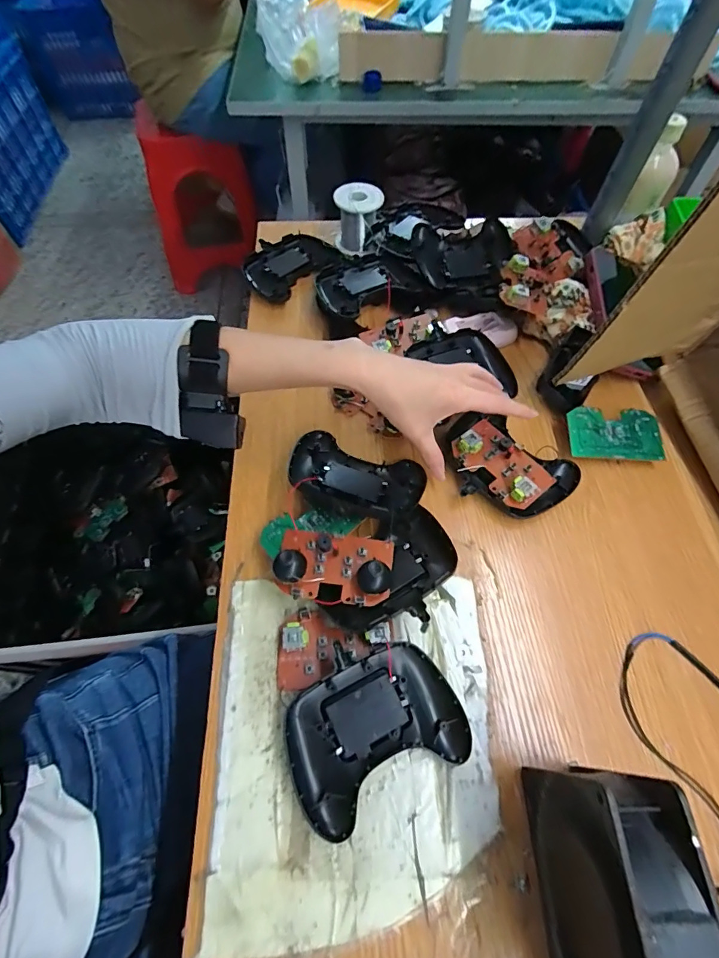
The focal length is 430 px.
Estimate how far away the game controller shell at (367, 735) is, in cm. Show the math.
Edges: (294, 786), (448, 683)
Physical size ≈ 13.1 cm
Apparent size = sqrt((448 - 294)^2 + (786 - 683)^2) = 185 px
Depth = focal length * physical size / apparent size = 430 * 13.1 / 185 = 30.4 cm
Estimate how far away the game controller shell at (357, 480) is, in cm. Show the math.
Edges: (289, 461), (419, 504)
Physical size ≈ 12.3 cm
Apparent size = sqrt((419 - 289)^2 + (504 - 461)^2) = 137 px
Depth = focal length * physical size / apparent size = 430 * 12.3 / 137 = 38.6 cm
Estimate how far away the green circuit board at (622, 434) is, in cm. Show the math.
Edges: (568, 432), (661, 436)
Physical size ≈ 9.3 cm
Apparent size = sqrt((661 - 568)^2 + (436 - 432)^2) = 93 px
Depth = focal length * physical size / apparent size = 430 * 9.3 / 93 = 43.0 cm
